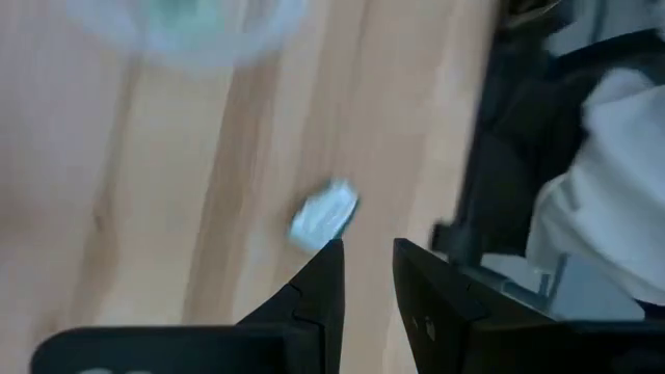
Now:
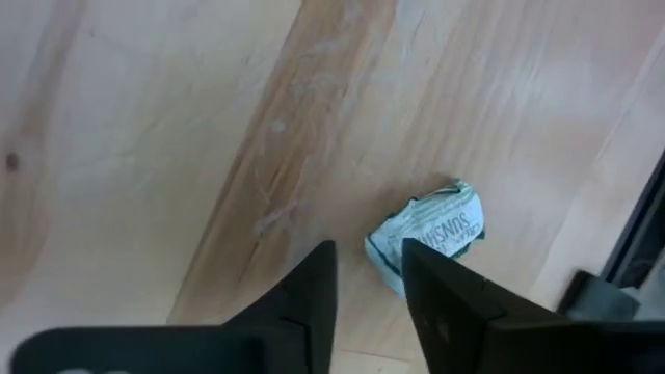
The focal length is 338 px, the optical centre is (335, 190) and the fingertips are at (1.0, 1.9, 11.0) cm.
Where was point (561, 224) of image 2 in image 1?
[412, 194]
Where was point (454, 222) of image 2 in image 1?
[334, 203]
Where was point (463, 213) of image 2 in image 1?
[341, 199]
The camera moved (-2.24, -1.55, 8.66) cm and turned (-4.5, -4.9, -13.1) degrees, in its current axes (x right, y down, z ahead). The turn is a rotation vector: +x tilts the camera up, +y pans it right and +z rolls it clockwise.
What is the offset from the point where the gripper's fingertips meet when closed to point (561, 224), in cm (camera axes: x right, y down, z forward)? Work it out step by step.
Match in image 1: (412, 194)
Lens distortion: small
Corrected for the turn = (412, 194) rotated by (4.5, 4.9, 13.1) degrees = (443, 189)
Parallax in x = 443 - 561 = -118 px
Pixels from centre = 443 - 335 = 108 px
Depth = (focal length * move right - pixels from centre * move ahead) / parallax = (338 * (-2.24) - 108 * 8.66) / (-118) = (-757.12 - 935.28) / (-118) = -1692.4 / (-118) = 14.3 cm
Right of the camera: about 9.7 cm
Down from the camera: about 1.5 cm
Offset = (right, down, depth) - fingertips = (9.7, 1.5, 14.3) - (1.0, 1.9, 11.0) = (8.7, -0.4, 3.3) cm
Between the fingers? no
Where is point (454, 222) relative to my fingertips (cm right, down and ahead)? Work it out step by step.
Match in image 1: (334, 203)
Lens distortion: small
Corrected for the turn = (334, 203) rotated by (4.5, 4.9, 13.1) degrees = (363, 179)
Parallax in x = 363 - 454 = -91 px
Pixels from centre = 363 - 335 = 28 px
Depth = (focal length * move right - pixels from centre * move ahead) / parallax = (338 * (-2.24) - 28 * 8.66) / (-91) = (-757.12 - 242.48) / (-91) = -999.6 / (-91) = 11.0 cm
Right of the camera = (x - centre x) * depth / focal length = (454 - 335) * 11.0 / 338 = 3.9 cm
Down from the camera = (y - centre y) * depth / focal length = (222 - 190) * 11.0 / 338 = 1.0 cm
Offset = (right, down, depth) - fingertips = (3.9, 1.0, 11.0) - (1.0, 1.9, 11.0) = (2.9, -0.9, 0.0) cm
Between the fingers? maybe
